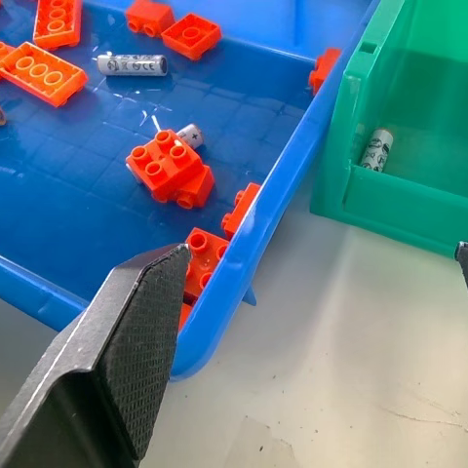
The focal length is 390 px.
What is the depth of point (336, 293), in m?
0.205
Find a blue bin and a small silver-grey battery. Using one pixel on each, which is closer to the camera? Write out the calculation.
Blue bin: at (54, 210), depth ~ 22.6 cm
Small silver-grey battery: at (126, 65), depth ~ 27.0 cm
Depths: 22.6 < 27.0
Closer: blue bin
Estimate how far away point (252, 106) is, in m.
0.261
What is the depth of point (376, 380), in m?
0.183
